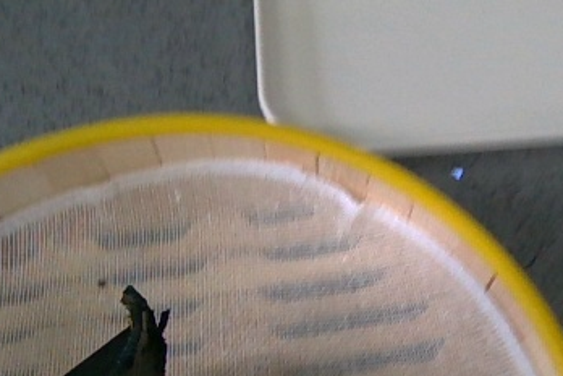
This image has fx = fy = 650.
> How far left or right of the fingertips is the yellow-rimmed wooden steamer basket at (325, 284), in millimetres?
With respect to the gripper tips, the lateral displacement of the yellow-rimmed wooden steamer basket at (325, 284) is 22 millimetres to the left.
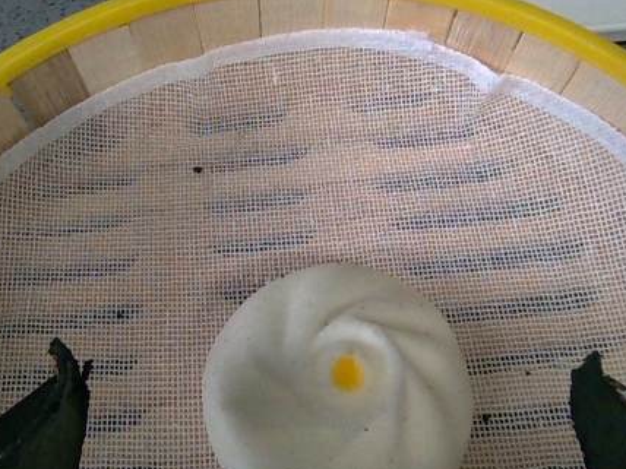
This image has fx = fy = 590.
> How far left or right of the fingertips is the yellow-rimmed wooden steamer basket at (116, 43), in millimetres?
With respect to the gripper tips, the lateral displacement of the yellow-rimmed wooden steamer basket at (116, 43) is 48 millimetres to the left.
